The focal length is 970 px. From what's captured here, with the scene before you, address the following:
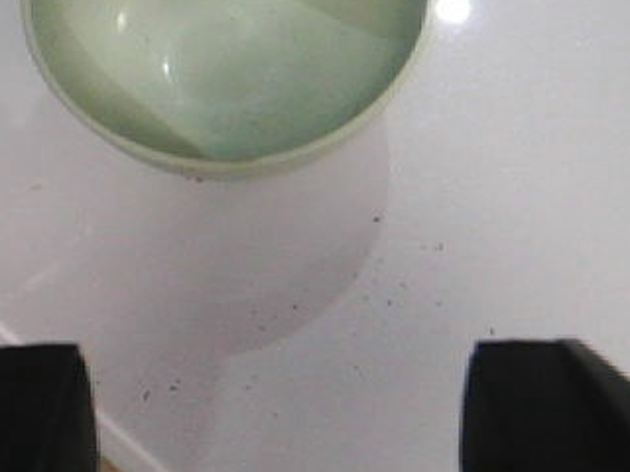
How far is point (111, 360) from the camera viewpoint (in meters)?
0.326

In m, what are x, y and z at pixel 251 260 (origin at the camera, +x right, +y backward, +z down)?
(-0.022, -0.337, 0.009)

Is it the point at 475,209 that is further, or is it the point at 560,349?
the point at 475,209

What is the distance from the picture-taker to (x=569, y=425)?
0.100 meters

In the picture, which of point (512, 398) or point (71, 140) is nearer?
point (512, 398)

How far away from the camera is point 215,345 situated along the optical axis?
12.92 inches

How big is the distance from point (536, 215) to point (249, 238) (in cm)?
10.1

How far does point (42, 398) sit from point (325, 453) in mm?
227

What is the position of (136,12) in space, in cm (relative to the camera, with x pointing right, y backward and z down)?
(-6.4, -34.1, -8.0)

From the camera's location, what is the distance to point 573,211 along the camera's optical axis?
1.136 feet

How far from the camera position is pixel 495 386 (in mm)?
108

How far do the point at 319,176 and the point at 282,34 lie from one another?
5.4cm

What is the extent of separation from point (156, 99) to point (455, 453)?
0.512 feet

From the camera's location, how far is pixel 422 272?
1.108 ft

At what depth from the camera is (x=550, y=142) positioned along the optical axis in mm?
354

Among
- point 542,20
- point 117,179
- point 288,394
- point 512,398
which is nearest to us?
point 512,398

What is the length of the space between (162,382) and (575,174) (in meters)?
0.162

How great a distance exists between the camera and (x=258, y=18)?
35.2 centimetres

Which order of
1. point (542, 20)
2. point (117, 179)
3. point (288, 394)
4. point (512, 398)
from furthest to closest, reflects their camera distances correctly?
point (542, 20)
point (117, 179)
point (288, 394)
point (512, 398)

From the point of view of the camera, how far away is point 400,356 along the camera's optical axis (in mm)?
328

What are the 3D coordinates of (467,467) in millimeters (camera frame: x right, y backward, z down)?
(18, -118, 27)

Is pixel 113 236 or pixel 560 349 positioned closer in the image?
pixel 560 349
